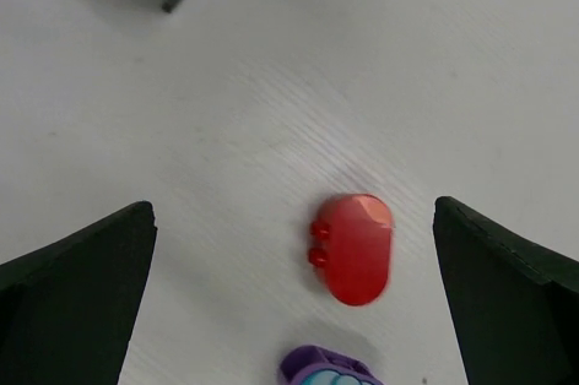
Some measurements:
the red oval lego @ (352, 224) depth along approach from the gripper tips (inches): 2.4
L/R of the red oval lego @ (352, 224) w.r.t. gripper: right
